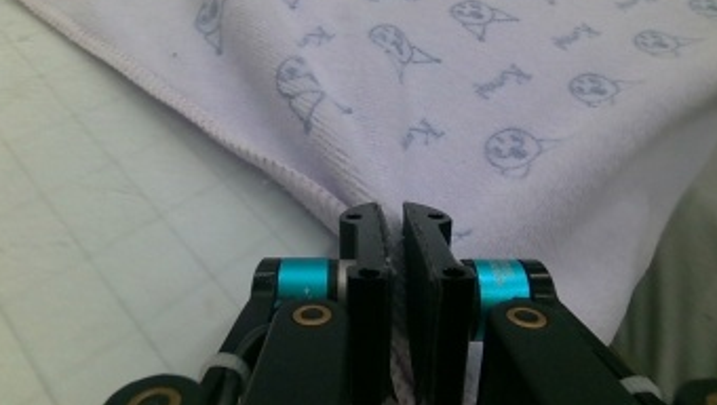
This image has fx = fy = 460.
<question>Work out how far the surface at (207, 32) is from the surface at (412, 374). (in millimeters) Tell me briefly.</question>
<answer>Close to 136 mm.</answer>
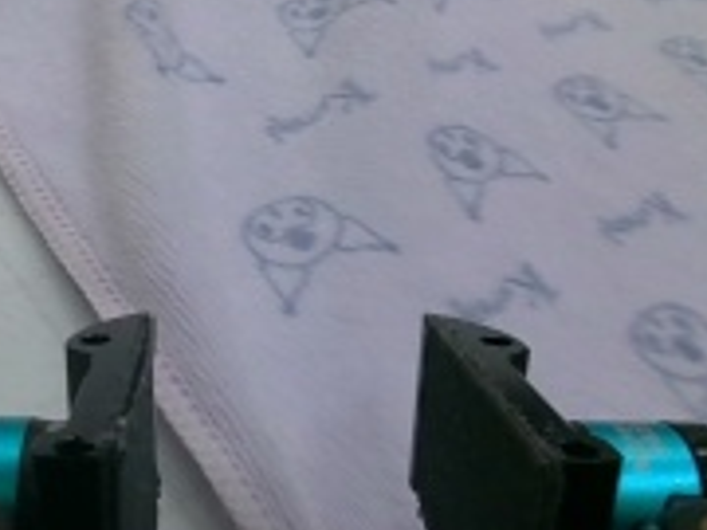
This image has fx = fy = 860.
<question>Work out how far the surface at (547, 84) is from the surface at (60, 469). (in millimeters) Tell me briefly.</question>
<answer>Close to 199 mm.</answer>
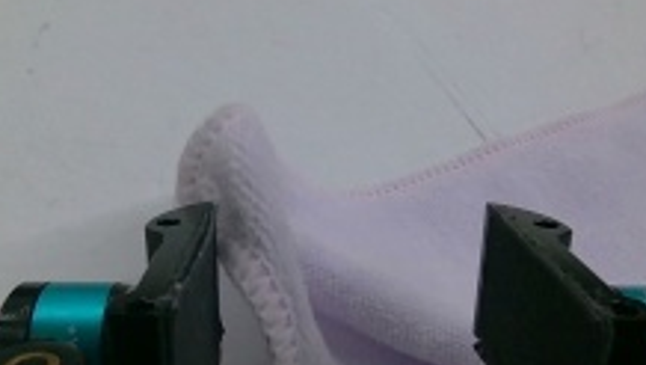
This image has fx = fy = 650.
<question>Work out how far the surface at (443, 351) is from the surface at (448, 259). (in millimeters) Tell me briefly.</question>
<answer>Close to 30 mm.</answer>
